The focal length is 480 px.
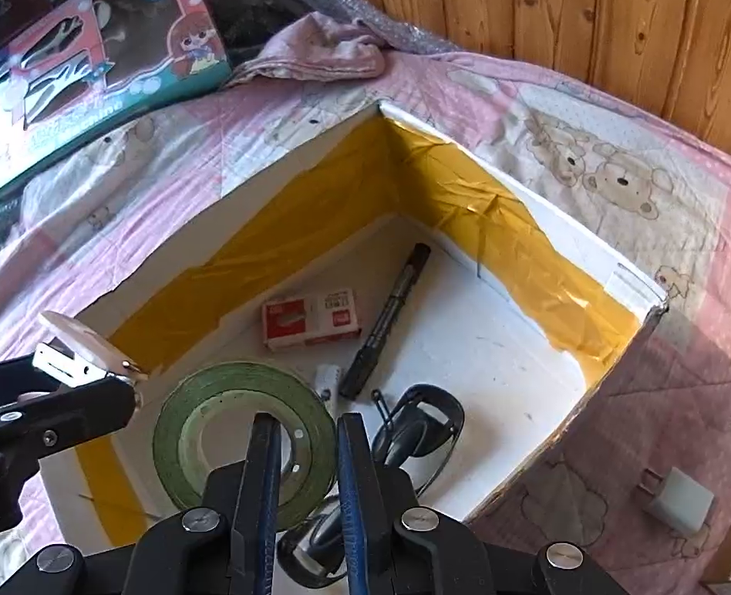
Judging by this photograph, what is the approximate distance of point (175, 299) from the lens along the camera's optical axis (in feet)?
0.984

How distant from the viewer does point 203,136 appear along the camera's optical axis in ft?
1.651

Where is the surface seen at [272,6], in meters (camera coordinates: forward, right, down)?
(0.581, -0.120, -0.418)

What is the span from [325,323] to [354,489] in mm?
254

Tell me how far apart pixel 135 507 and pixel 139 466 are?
4.2 cm

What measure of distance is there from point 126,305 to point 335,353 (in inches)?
5.87

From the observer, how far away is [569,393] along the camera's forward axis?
0.992 feet

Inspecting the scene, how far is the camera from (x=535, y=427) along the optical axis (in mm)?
295

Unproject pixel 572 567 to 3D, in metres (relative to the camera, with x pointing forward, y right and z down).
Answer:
(0.066, 0.037, 0.045)

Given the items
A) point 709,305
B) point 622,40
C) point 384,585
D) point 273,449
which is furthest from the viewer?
point 622,40

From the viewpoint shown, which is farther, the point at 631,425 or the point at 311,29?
the point at 311,29

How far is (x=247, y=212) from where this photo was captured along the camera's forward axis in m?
0.298

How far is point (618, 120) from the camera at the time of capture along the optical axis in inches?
16.31

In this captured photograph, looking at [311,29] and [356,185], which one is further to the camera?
[311,29]

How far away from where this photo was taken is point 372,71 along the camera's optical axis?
0.516 m

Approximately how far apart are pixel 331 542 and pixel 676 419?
0.820ft

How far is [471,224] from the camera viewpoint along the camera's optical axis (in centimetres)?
31.5

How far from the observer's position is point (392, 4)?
524mm

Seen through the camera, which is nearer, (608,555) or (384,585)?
(384,585)

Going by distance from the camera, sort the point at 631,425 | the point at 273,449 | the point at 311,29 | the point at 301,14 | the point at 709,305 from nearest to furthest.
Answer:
1. the point at 273,449
2. the point at 631,425
3. the point at 709,305
4. the point at 311,29
5. the point at 301,14

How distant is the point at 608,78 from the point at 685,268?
22.2 cm

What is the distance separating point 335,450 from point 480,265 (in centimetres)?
25.7

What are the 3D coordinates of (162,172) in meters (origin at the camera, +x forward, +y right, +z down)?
(0.487, -0.225, -0.143)
